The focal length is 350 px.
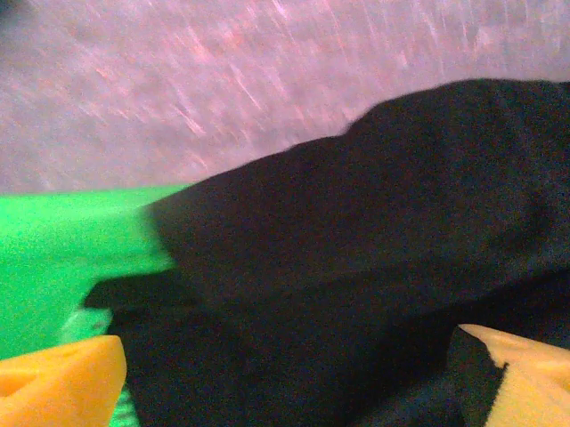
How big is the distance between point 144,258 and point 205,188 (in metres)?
0.046

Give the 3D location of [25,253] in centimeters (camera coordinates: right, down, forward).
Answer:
(-12.2, 1.9, 16.6)

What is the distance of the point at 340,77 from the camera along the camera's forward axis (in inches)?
7.65

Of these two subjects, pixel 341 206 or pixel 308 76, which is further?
pixel 308 76

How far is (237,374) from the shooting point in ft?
0.531

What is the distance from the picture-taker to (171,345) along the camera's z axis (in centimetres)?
16.5

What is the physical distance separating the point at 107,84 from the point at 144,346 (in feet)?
0.437

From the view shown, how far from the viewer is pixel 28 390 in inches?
2.54

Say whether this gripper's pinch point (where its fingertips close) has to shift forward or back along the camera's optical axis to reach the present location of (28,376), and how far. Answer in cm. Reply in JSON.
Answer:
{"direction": "back", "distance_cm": 2.3}

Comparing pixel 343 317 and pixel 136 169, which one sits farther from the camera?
pixel 136 169

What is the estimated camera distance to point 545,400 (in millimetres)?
61

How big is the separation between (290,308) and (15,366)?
0.348ft

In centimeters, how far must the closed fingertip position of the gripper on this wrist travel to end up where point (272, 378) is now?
7.7

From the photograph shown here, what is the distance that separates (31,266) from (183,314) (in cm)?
7.8

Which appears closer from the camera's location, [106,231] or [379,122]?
[106,231]

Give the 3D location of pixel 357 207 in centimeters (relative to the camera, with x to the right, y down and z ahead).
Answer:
(3.7, -0.3, 16.9)

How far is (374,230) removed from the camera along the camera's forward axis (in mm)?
164

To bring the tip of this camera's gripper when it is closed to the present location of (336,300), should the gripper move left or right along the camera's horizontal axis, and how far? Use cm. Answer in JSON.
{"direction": "right", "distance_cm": 2.4}

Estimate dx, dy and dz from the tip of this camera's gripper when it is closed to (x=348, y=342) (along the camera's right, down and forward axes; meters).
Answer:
(0.029, 0.023, 0.063)

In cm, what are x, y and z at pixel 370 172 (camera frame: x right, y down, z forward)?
(4.5, -2.1, 17.5)

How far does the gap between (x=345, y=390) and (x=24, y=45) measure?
8.99 inches

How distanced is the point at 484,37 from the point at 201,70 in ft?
0.543

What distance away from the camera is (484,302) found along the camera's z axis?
160 millimetres

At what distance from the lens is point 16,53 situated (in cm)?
17.5

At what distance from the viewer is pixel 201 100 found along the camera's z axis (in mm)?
186
